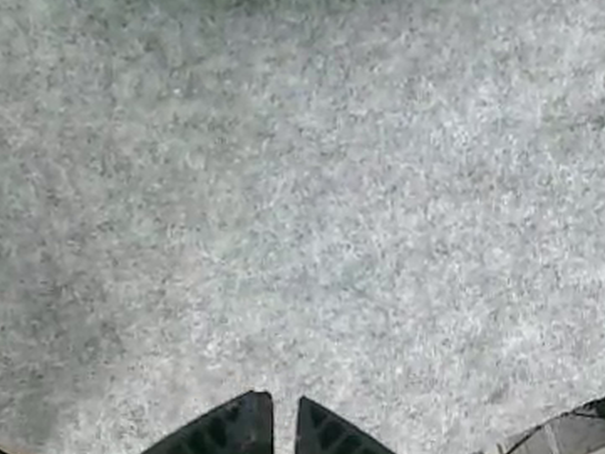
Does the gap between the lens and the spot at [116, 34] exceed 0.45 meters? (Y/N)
N
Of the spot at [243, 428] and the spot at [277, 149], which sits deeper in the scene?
spot at [277, 149]
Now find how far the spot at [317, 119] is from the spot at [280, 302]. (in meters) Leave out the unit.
0.06
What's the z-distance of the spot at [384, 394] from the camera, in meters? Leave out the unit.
0.26
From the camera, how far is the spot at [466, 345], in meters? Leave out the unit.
0.26
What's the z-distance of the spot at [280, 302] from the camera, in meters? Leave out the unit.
0.25
